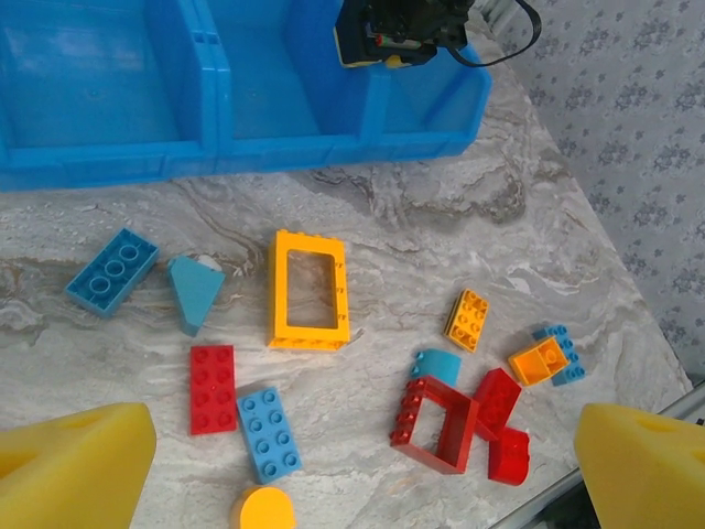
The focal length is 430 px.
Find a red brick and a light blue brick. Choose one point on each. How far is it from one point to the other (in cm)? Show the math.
Red brick: at (212, 388), depth ~ 31.7 cm
Light blue brick: at (270, 433), depth ~ 31.9 cm
Difference across the image ~ 5.4 cm
Depth difference = 31.9 - 31.7 = 0.2 cm
Total distance = sqrt(difference across the image**2 + depth difference**2) = sqrt(5.4**2 + 0.2**2) = 5.4 cm
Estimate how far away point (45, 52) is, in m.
0.386
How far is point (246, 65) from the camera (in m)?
0.478
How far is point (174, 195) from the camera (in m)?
0.388
